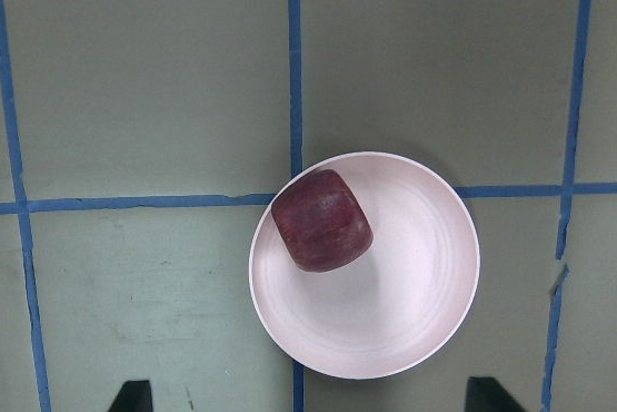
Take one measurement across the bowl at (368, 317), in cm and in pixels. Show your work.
Physical span ~ 19.7 cm
Edges: (364, 151), (364, 378)
Span in pixels = 378 - 151 = 227 px
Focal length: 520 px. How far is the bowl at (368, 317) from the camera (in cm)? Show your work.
Depth = focal length * physical span / span in pixels = 520 * 19.7 / 227 = 45.1 cm
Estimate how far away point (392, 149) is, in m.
0.446
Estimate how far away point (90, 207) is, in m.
0.450
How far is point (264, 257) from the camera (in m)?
0.447
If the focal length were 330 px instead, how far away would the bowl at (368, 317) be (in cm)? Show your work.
Depth = focal length * physical span / span in pixels = 330 * 19.7 / 227 = 28.6 cm
